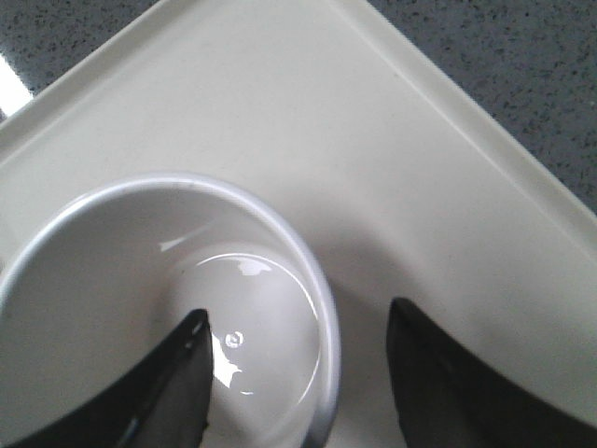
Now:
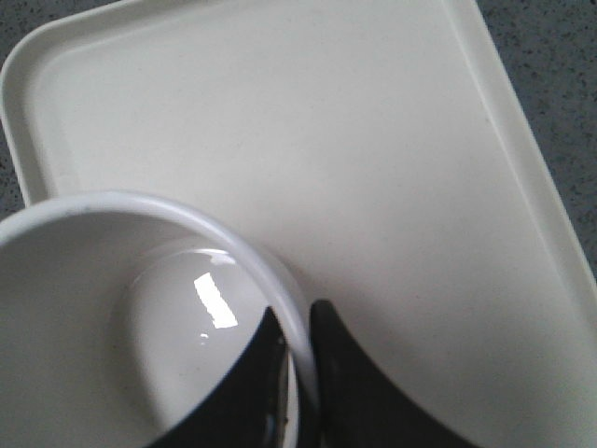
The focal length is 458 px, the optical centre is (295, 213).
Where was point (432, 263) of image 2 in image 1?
[396, 227]
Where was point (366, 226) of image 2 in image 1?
[319, 216]
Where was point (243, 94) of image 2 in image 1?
[165, 141]
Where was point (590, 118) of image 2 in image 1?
[496, 35]
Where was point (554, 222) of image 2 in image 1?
[497, 142]
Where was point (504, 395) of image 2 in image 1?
[519, 331]
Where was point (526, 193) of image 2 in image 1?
[460, 126]
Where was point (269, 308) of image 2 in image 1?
moved
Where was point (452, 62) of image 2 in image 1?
[345, 38]
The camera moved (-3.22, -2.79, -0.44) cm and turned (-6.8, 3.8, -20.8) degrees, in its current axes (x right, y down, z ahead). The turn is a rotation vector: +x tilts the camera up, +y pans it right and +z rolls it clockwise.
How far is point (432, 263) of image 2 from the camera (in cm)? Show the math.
Match in image 1: (396, 227)
Lens distortion: small
Corrected for the turn = (396, 227) rotated by (6.8, -3.8, 20.8) degrees = (363, 203)
Shift in x = 363 - 432 = -69 px
Pixels from centre = 363 - 295 = 68 px
Depth = (focal length · move right - pixels from centre · move ahead) / shift = (458 · (-3.22) - 68 · (-0.44)) / (-69) = (-1474.76 - (-29.92)) / (-69) = -1444.84 / (-69) = 20.9 cm
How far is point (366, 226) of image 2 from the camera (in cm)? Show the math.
Match in image 1: (319, 216)
Lens distortion: small
Corrected for the turn = (319, 216) rotated by (6.8, -3.8, 20.8) degrees = (296, 166)
Shift in x = 296 - 366 = -70 px
Pixels from centre = 296 - 295 = 1 px
Depth = (focal length · move right - pixels from centre · move ahead) / shift = (458 · (-3.22) - 1 · (-0.44)) / (-70) = (-1474.76 - (-0.44)) / (-70) = -1474.32 / (-70) = 21.1 cm
